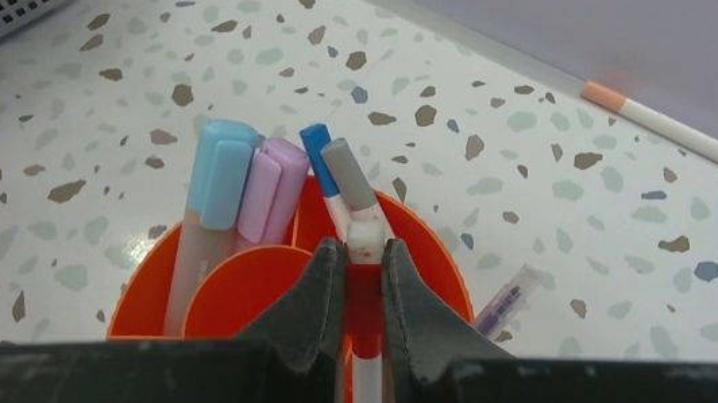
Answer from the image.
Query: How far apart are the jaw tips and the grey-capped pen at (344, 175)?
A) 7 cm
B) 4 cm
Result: A
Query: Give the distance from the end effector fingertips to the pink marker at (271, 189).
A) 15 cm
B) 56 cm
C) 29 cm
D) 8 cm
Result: D
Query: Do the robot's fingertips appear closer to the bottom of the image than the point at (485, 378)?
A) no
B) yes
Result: A
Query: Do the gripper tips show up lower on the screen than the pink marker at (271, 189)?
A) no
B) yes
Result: B
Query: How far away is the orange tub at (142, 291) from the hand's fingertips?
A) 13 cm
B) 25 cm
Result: A
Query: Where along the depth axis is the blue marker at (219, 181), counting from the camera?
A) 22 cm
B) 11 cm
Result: A
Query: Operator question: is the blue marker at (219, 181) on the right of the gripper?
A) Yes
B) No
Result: B
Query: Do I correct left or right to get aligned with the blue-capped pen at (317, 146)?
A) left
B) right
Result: A
